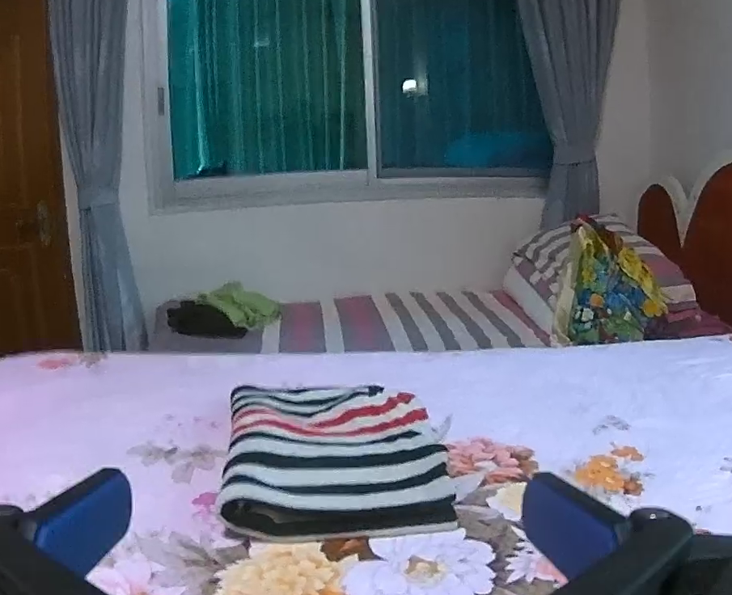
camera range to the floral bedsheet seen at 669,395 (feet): 2.6
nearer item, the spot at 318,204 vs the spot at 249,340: spot at 249,340
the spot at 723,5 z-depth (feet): 5.6
